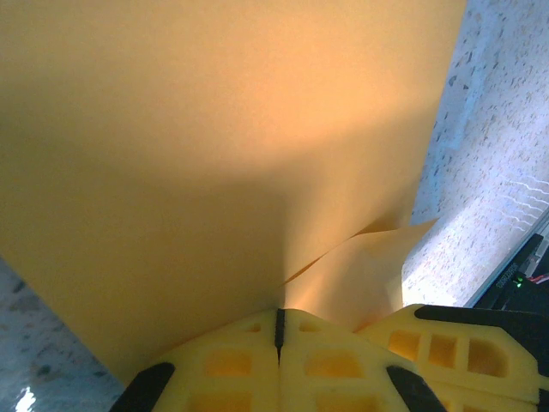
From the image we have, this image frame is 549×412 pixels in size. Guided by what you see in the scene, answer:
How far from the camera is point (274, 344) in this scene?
7.0cm

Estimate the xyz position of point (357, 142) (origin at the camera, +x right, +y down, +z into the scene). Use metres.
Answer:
(0.020, -0.016, 0.082)

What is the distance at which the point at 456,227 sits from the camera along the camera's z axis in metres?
0.18

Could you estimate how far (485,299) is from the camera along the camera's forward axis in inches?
14.00

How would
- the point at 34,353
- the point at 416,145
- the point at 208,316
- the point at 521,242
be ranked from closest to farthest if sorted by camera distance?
the point at 34,353 → the point at 208,316 → the point at 416,145 → the point at 521,242

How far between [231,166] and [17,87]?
0.105 feet

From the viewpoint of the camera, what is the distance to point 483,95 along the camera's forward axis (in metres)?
0.12

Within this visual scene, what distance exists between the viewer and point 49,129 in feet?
0.13

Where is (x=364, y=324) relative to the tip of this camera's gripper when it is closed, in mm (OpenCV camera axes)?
(35, 13, 40)

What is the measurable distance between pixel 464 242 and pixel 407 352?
117 millimetres

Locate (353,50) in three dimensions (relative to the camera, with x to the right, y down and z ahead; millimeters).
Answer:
(16, -32, 68)

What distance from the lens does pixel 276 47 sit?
56 mm

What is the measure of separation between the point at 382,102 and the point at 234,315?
0.207ft

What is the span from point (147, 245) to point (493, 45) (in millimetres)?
126

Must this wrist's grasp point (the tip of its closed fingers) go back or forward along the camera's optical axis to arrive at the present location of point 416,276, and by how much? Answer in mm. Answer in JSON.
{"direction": "forward", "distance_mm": 74}

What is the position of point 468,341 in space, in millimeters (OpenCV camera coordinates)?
(59, 41, 101)

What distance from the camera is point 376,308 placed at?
13.4 cm

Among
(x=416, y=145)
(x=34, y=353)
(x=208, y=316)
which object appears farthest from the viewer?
(x=416, y=145)

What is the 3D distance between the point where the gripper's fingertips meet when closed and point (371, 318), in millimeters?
57

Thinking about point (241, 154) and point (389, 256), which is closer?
point (241, 154)

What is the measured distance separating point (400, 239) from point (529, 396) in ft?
0.18

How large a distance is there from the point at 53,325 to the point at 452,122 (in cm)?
12.6

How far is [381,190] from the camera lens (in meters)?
0.10

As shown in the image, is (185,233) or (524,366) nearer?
(185,233)

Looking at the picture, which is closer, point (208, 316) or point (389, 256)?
point (208, 316)

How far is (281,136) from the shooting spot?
0.214 ft

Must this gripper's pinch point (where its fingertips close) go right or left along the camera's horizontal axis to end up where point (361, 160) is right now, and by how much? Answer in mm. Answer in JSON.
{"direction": "right", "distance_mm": 21}
